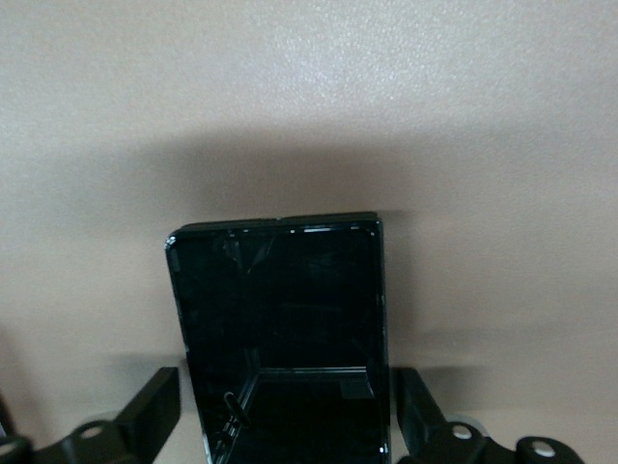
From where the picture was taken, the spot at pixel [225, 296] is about 12 centimeters away.
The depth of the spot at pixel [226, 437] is 14 centimeters.
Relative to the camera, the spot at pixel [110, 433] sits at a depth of 11 centimeters.
